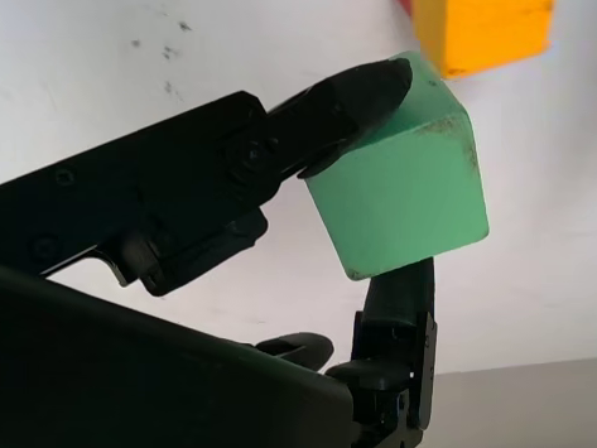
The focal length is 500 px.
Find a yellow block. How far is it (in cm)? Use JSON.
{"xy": [480, 10], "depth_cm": 20.9}
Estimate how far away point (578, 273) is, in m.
0.620
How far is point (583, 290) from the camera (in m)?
0.658
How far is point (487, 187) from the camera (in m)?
0.455
